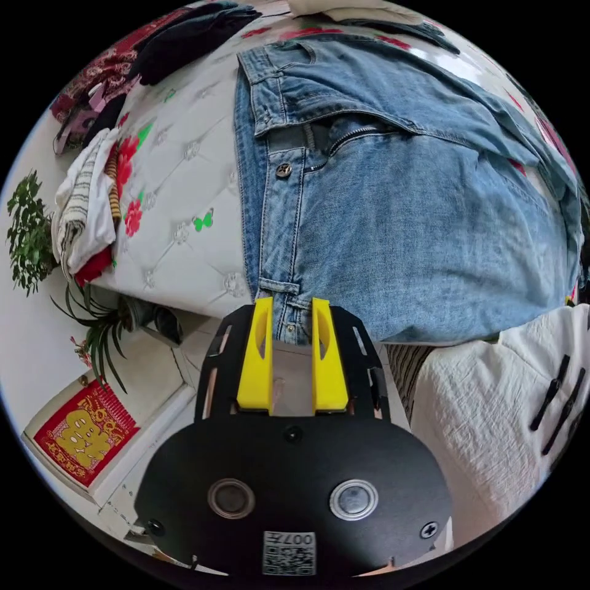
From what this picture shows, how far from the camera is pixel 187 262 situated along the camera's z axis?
0.195 meters

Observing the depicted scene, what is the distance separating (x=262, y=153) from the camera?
148 mm

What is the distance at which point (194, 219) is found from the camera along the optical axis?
181 mm

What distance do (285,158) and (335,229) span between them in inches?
3.78

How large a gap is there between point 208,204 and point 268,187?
0.262 feet

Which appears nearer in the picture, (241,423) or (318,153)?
(241,423)

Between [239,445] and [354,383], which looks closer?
[239,445]

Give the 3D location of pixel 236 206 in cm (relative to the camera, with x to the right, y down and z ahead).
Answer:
(-6.7, -10.3, 16.8)

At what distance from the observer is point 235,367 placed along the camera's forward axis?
0.241 ft

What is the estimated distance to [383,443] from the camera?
1.61 inches

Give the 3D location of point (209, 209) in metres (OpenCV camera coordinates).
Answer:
(-0.104, -0.108, 0.175)

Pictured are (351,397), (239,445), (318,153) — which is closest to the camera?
(239,445)

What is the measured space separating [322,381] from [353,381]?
1.4 cm

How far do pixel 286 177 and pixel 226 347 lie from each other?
0.161m

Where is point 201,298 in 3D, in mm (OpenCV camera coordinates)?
(-124, -3, 204)

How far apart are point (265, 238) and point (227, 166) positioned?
11.0cm

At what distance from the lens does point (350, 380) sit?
0.070m

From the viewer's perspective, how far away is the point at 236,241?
17.5cm

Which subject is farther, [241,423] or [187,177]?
[187,177]

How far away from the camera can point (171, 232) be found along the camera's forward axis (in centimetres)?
19.2

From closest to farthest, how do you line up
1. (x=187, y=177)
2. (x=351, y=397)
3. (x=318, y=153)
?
(x=351, y=397) → (x=318, y=153) → (x=187, y=177)

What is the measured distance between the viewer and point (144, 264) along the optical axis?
217 millimetres

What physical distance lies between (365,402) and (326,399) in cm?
1.7
